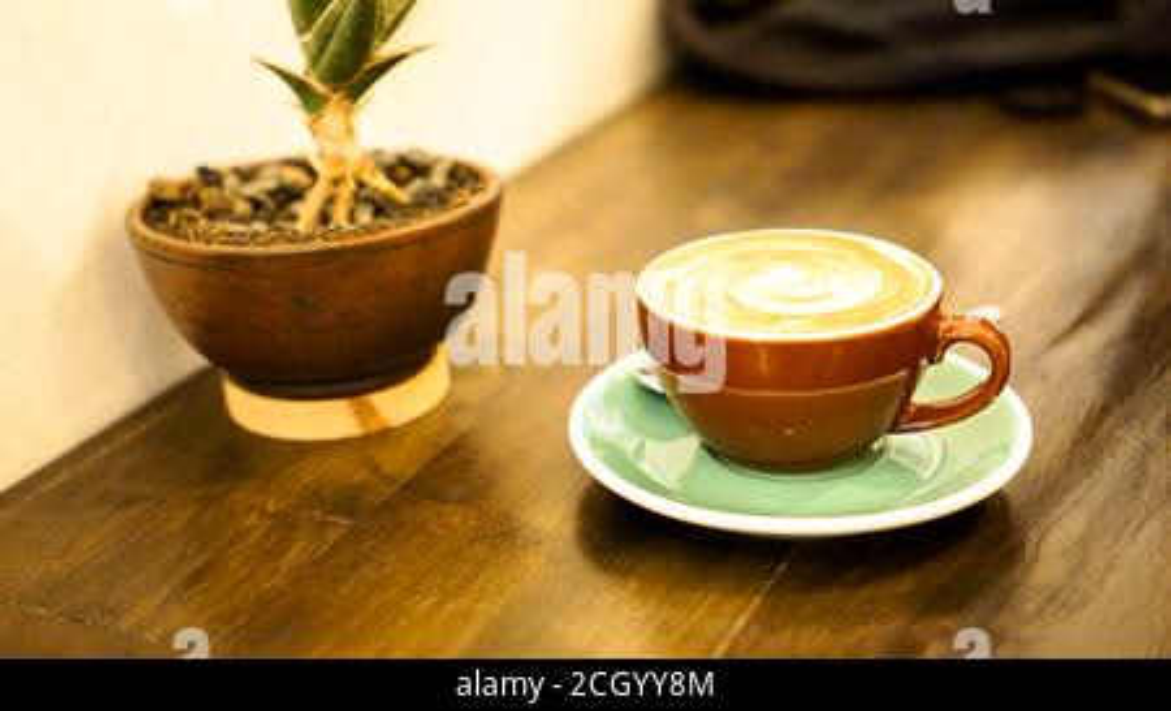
Work out how far the saucer rim at (802, 524) is from the camera's viewpoint.
Answer: Roughly 706 mm.
Need depth of the spot at (1120, 404) from the camera.
Answer: Somewhere near 824 mm.
I'd like to know which is nearer the camera: the round wooden coaster at (339, 410) or the ceramic coffee cup at (807, 347).
Answer: Pretty sure it's the ceramic coffee cup.
Camera distance of the brown ceramic pot at (321, 298)?
Answer: I'd say 800 mm.
Determine whether the spot at (92, 165) is located at a distance greater than 400 mm from the camera.
Answer: yes
Distance from camera: which is greater, the spot at (539, 235) or the spot at (110, 170)?
Answer: The spot at (539, 235), I'd say.
